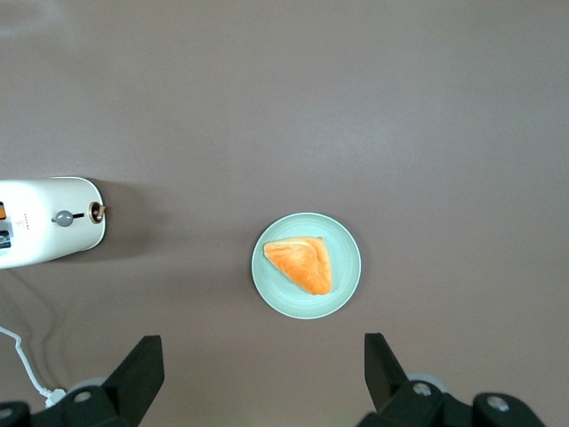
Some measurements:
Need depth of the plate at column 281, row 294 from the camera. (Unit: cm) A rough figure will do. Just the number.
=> 65
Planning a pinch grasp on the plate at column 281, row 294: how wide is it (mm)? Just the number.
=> 201
